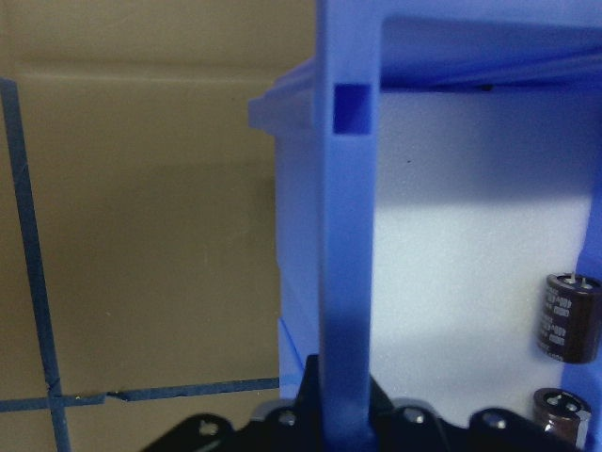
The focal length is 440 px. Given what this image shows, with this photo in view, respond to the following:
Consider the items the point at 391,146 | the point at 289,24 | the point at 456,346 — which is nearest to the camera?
the point at 391,146

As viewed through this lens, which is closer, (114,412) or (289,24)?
(289,24)

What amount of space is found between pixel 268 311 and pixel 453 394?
0.477ft

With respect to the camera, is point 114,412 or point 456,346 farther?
point 114,412

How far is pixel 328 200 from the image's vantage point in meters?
0.098

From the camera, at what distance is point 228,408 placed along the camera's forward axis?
1.162 ft

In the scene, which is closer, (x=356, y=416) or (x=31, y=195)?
(x=356, y=416)

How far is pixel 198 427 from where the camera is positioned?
0.353 feet

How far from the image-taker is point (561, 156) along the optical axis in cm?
24.0

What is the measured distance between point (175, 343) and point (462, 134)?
25.1 cm

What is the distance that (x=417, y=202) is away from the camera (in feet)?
0.754

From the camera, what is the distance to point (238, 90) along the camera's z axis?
297mm

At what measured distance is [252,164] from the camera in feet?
1.020

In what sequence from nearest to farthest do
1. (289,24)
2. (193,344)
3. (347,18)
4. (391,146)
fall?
1. (347,18)
2. (391,146)
3. (289,24)
4. (193,344)

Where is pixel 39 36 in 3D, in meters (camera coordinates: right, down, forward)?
(-0.165, -0.117, 0.268)

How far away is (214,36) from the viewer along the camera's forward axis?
0.286 m

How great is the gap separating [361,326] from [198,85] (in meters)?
0.236

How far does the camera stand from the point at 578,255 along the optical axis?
0.259 m

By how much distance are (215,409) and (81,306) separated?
0.133 m

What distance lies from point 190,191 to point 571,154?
23.9cm

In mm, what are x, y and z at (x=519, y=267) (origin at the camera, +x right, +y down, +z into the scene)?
(125, 25, 253)

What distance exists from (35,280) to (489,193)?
30.1cm

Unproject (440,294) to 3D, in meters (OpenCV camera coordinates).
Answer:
(0.077, 0.039, 0.246)
